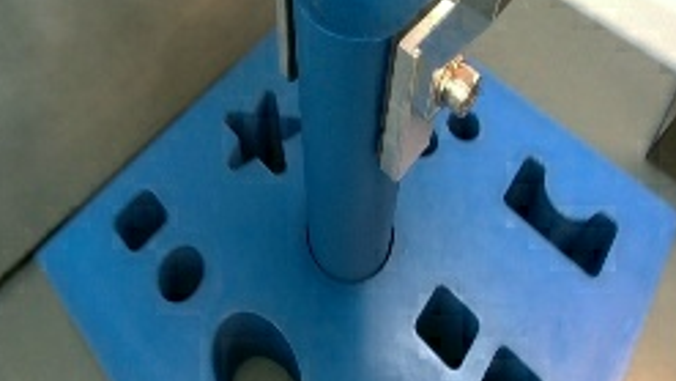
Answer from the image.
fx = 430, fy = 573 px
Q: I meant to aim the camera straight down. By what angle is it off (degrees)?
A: 34
